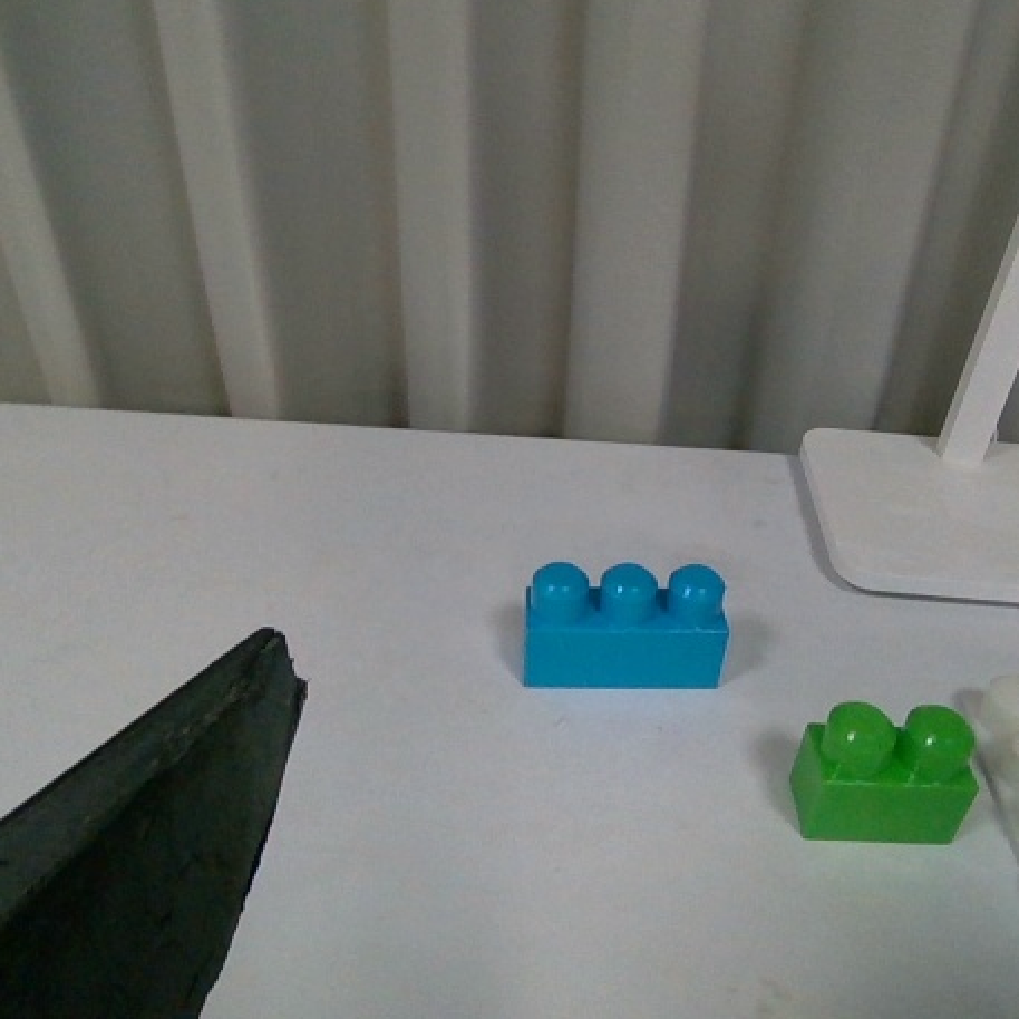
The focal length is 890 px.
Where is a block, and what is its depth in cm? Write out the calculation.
Position in the image: (623, 634)
Edge pixels: (527, 624), (728, 627)
Apparent size = √((728 - 527)² + (627 - 624)²) = 201 px
True size ≈ 9.5 cm
Distance = focal length × true size / apparent size = 890 × 9.5 / 201 = 42.1 cm
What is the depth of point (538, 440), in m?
0.67
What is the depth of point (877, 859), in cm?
36.7
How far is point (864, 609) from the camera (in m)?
0.51
